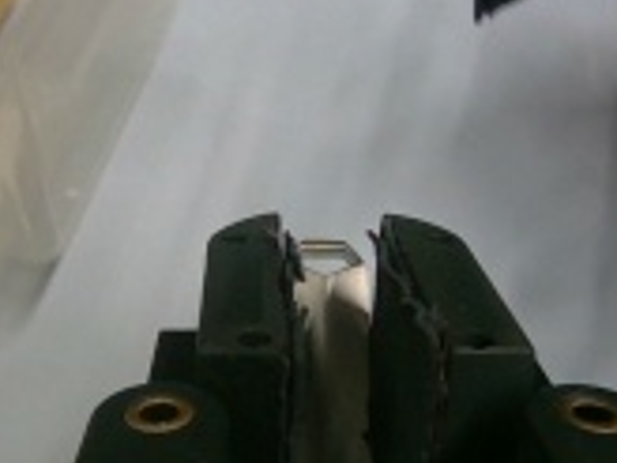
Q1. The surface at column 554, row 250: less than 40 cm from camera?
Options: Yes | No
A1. Yes

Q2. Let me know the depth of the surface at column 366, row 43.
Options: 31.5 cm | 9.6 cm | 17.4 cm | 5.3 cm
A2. 31.5 cm

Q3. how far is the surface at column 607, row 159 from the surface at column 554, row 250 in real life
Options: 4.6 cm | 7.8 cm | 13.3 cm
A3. 4.6 cm

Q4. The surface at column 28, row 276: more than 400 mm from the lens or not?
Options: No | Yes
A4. No

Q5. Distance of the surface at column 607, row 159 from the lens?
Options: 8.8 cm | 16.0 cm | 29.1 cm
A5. 29.1 cm

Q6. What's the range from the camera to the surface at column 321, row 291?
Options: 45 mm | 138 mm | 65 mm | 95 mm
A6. 95 mm

